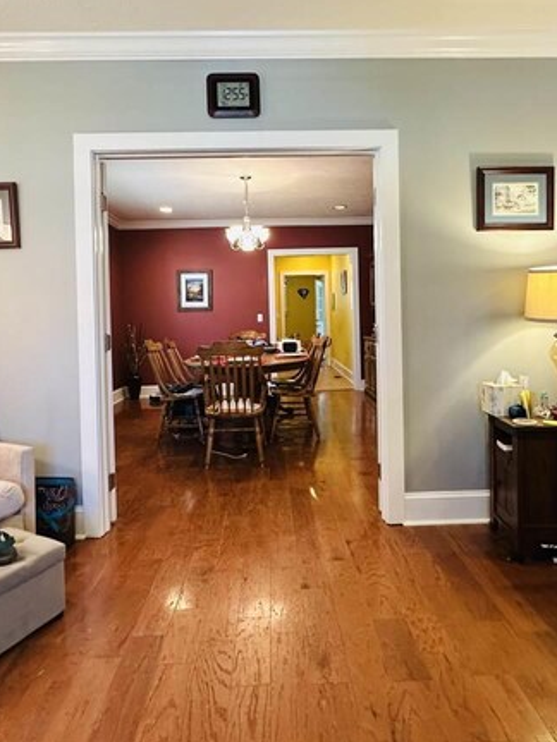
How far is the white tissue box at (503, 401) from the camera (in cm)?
250.8
